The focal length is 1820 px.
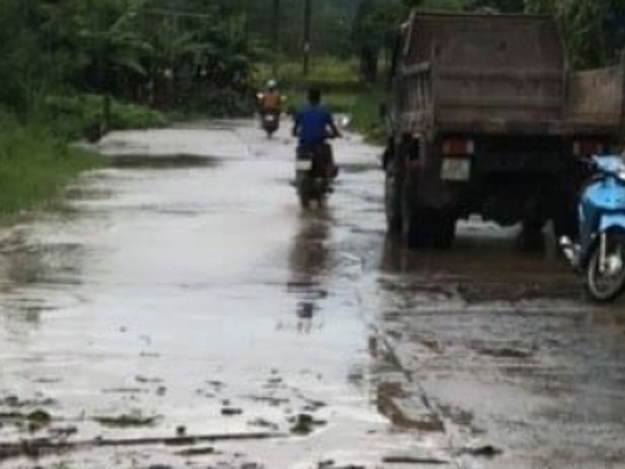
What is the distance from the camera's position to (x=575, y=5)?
65.6 ft

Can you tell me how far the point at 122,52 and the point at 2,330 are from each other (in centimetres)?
5359

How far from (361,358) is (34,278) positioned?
4.33 m

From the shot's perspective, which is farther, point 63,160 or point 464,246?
point 63,160

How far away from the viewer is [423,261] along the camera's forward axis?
618 inches

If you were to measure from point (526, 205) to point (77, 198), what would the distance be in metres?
8.39

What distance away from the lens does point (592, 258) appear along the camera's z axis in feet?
41.9

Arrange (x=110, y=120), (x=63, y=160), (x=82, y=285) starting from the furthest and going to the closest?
1. (x=110, y=120)
2. (x=63, y=160)
3. (x=82, y=285)

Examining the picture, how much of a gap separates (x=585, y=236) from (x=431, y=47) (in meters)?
5.52

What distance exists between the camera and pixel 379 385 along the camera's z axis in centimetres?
884

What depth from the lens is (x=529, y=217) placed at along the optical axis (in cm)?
1686

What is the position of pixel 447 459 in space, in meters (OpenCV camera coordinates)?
(0.52, 0.87, 7.04)

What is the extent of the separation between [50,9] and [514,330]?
42.6 metres

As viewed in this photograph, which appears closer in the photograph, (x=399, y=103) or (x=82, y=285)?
(x=82, y=285)

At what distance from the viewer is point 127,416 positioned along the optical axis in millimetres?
7769

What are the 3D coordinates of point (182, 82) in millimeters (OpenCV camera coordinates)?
(-5350, -6216, 74470)

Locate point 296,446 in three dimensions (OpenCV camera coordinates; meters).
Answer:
(-0.06, 0.85, 7.23)

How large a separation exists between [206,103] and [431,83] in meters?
58.6

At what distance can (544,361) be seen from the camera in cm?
970

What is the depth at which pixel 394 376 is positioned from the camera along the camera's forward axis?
29.9 ft

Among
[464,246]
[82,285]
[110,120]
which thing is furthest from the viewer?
[110,120]

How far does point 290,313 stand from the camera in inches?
456
